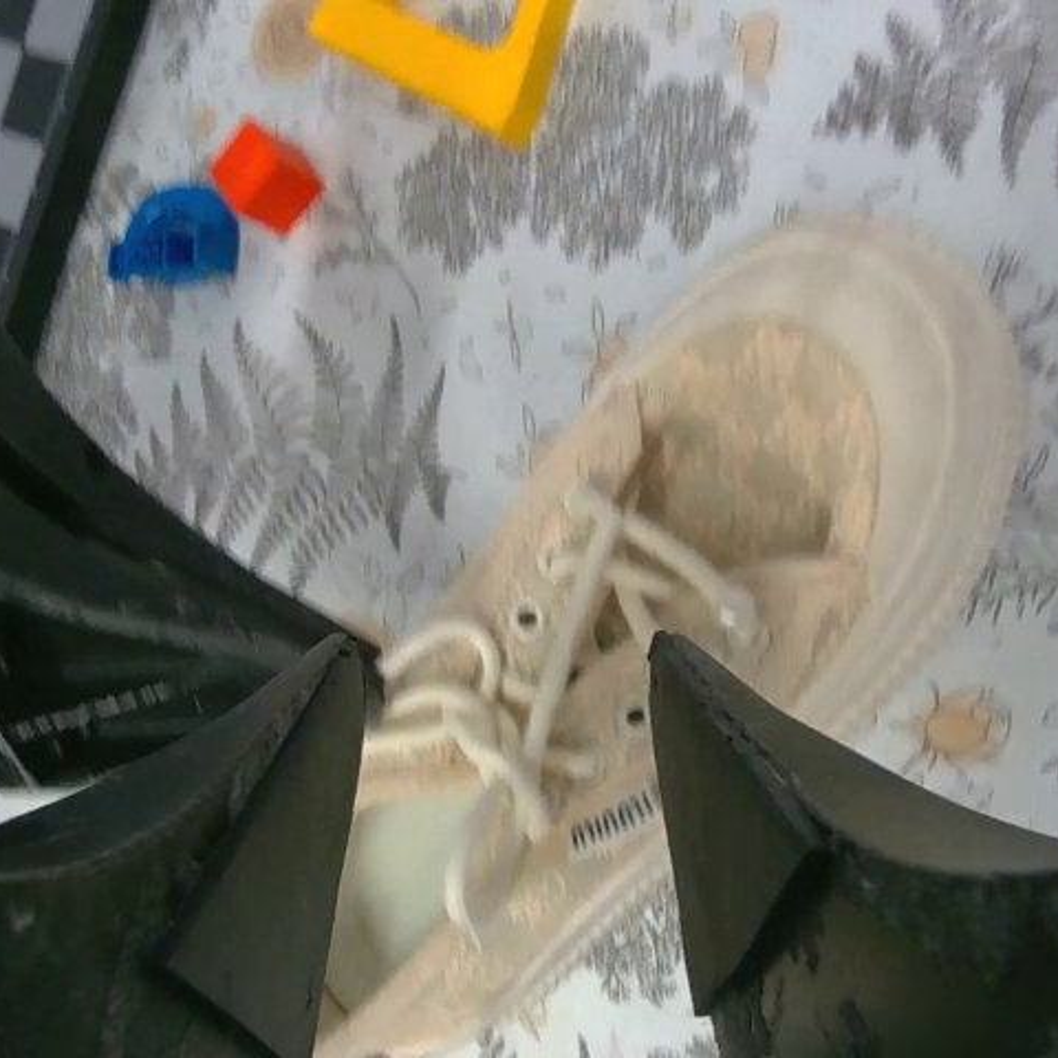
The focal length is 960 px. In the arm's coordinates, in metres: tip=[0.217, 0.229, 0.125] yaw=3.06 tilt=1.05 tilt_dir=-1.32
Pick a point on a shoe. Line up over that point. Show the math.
Shoe: pixel (757, 512)
Spot straight below the gripper: (741, 641)
Error right in the image ≈ 0.014 m
Error up in the image ≈ 0.031 m
Image right, in the arm's axes = (cos(yaw), sin(yaw)) = (cos(3.06), sin(3.06)) = (-0.997, 0.082)
Image up, in the arm's axes = (-sin(yaw), cos(yaw)) = (-0.082, -0.997)
Move = error right × image right + error up × image up = 0.014 × (-0.997, 0.082) + 0.031 × (-0.082, -0.997) = (-0.017, -0.030) m
Goal = tip + move = (0.217, 0.229) + (-0.017, -0.030) = (0.200, 0.199) m
Length of the move = √((-0.017)² + (-0.030)²) = 0.034 m
Lined up to begin with (within 0.02 m)? 0.034 ≥ 0.02, so no
